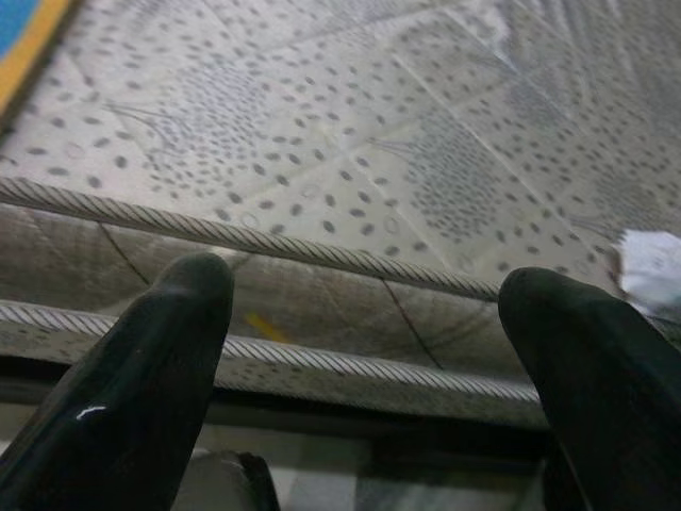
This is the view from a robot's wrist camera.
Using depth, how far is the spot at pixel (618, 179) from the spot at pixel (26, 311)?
I get 0.419m.

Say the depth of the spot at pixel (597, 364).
0.069m or so.

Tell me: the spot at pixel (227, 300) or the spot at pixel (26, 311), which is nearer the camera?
That would be the spot at pixel (227, 300).

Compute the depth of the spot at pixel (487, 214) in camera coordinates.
Depth: 0.287m.

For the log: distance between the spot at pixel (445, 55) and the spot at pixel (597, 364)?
They're about 0.348m apart.

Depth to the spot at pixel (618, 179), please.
The depth is 0.343m.

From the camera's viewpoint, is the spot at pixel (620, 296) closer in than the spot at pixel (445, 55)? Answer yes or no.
yes

